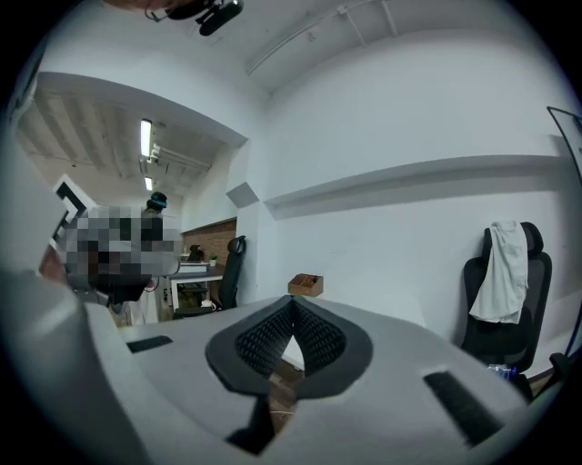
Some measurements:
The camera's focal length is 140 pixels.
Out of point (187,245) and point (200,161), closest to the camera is point (200,161).
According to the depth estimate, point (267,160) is 1.2 metres from the camera.
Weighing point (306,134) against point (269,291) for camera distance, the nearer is point (306,134).
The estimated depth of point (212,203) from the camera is 2.2 metres.
